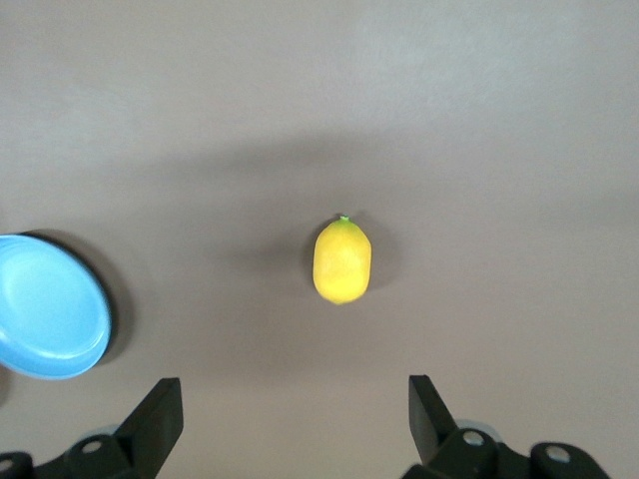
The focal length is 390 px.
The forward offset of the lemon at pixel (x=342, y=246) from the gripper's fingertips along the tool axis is 21.7 centimeters.
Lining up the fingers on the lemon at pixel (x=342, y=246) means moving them 3.3 centimeters to the right and 2.9 centimeters up.
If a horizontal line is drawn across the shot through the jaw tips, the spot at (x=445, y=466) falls below it.
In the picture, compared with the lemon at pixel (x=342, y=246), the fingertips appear lower.
